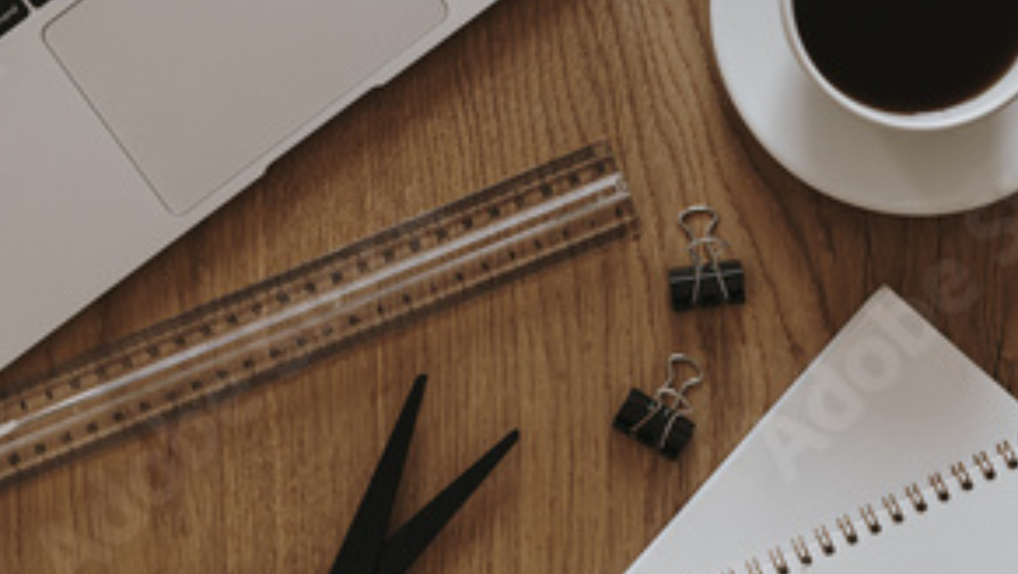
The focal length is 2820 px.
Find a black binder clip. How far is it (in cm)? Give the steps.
Position in the image: (662, 411)
Opposite edges: (645, 446), (687, 355)
Apparent size = sqrt((687 - 645)^2 + (446 - 355)^2) = 100 px
Actual size ≈ 3.6 cm
Distance from the camera = focal length * actual size / apparent size = 2820 * 3.6 / 100 = 101.5 cm
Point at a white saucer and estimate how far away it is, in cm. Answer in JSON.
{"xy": [855, 138], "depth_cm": 99.8}
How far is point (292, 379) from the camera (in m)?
1.037
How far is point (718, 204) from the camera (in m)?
1.030
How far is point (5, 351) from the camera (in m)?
1.020
